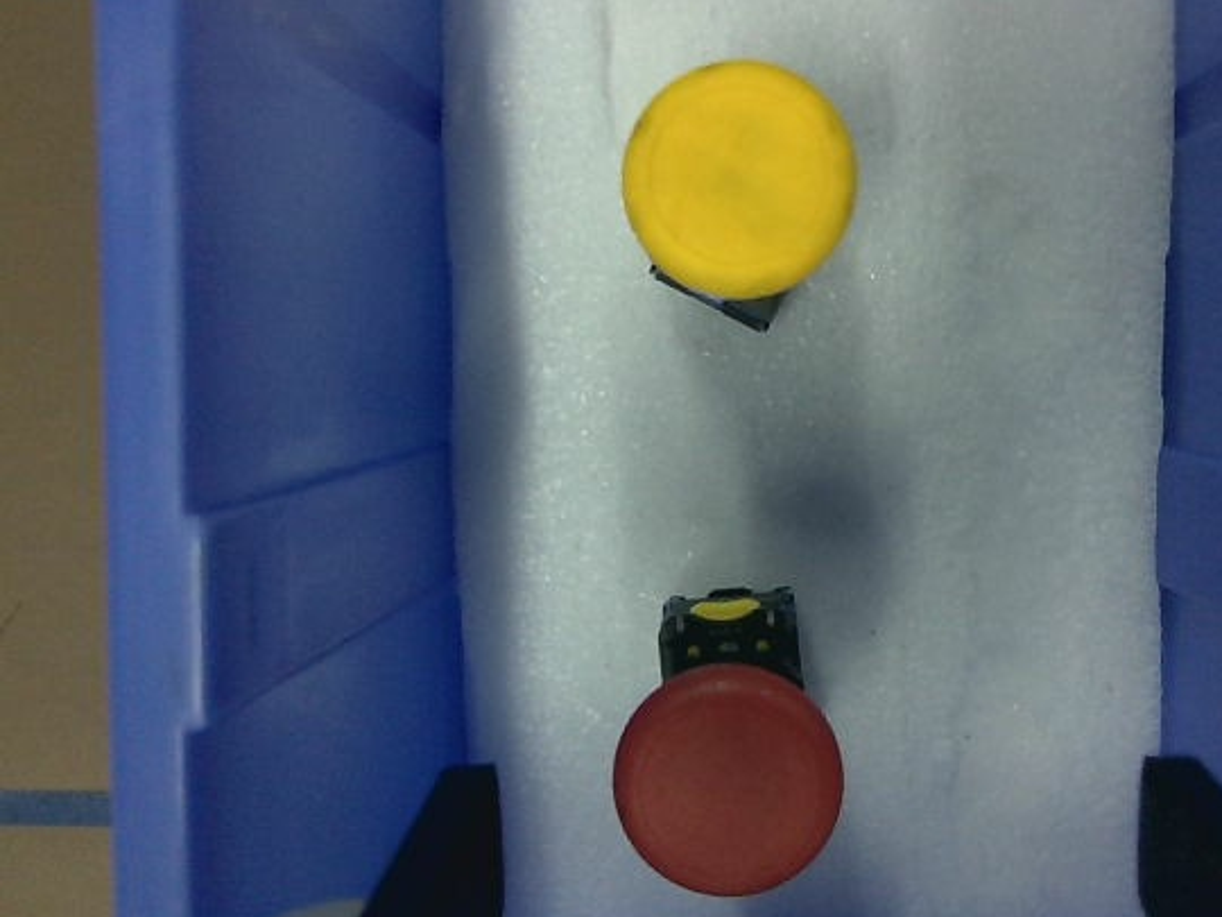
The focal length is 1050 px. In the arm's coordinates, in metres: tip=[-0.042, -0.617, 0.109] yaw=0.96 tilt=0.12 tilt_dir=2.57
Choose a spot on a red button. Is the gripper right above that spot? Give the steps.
Red button: pixel (729, 780)
Spot straight below the gripper: (806, 761)
Error right in the image ≈ -0.013 m
Error up in the image ≈ -0.003 m
Image right, in the arm's axes = (cos(yaw), sin(yaw)) = (cos(0.96), sin(0.96)) = (0.574, 0.819)
Image up, in the arm's axes = (-sin(yaw), cos(yaw)) = (-0.819, 0.574)
Move = error right · image right + error up · image up = -0.013 · (0.574, 0.819) + (-0.003) · (-0.819, 0.574) = (-0.005, -0.012) m
Target = tip + move = (-0.042, -0.617) + (-0.005, -0.012) = (-0.047, -0.629) m
Length of the move = √((-0.005)² + (-0.012)²) = 0.013 m
Lined up (within 0.02 m)? 0.013 < 0.02, so yes
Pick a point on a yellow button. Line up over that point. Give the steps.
Yellow button: pixel (741, 173)
Spot straight below the gripper: (806, 761)
Error right in the image ≈ -0.009 m
Error up in the image ≈ 0.096 m
Image right, in the arm's axes = (cos(yaw), sin(yaw)) = (cos(0.96), sin(0.96)) = (0.574, 0.819)
Image up, in the arm's axes = (-sin(yaw), cos(yaw)) = (-0.819, 0.574)
Move = error right · image right + error up · image up = -0.009 · (0.574, 0.819) + 0.096 · (-0.819, 0.574) = (-0.084, 0.048) m
Target = tip + move = (-0.042, -0.617) + (-0.084, 0.048) = (-0.126, -0.569) m
Length of the move = √((-0.084)² + 0.048²) = 0.097 m
Already lined up (within 0.02 m)? 0.097 ≥ 0.02, so no
